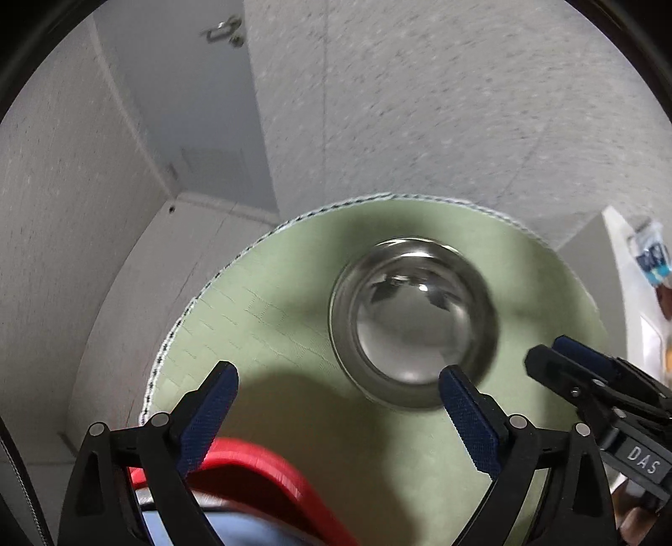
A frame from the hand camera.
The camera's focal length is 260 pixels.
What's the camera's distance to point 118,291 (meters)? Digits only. 1.257
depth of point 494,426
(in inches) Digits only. 2.6
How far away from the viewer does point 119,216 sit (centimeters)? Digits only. 110.0
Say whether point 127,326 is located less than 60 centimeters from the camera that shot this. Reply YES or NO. NO
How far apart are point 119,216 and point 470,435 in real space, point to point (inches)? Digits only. 68.9
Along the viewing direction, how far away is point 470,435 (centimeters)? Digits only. 8.0
